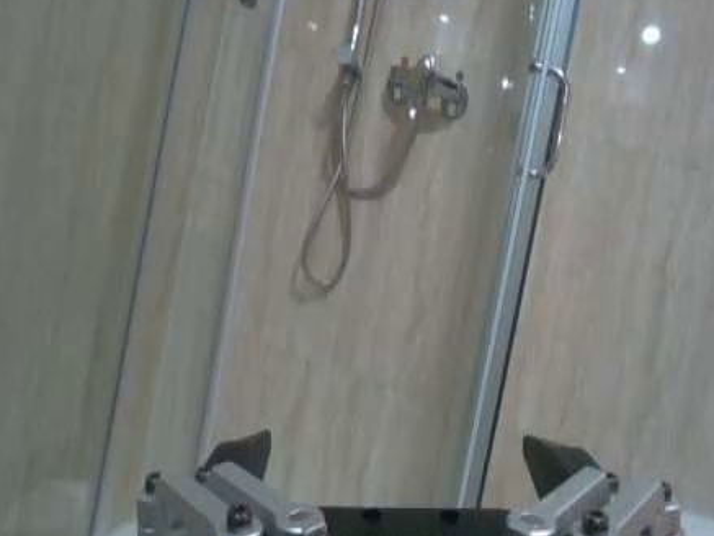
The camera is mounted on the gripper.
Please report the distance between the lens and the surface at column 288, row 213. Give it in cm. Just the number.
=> 146
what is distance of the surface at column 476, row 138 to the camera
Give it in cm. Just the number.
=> 140
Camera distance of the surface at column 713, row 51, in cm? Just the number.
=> 131
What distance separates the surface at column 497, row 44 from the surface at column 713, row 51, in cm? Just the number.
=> 54
